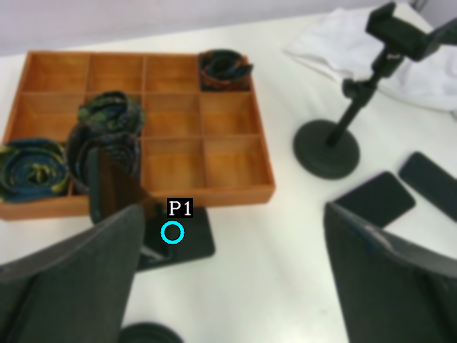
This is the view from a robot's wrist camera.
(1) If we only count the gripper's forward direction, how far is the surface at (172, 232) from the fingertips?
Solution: 11.5 centimetres.
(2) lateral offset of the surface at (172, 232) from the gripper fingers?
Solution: Left by 8.1 centimetres.
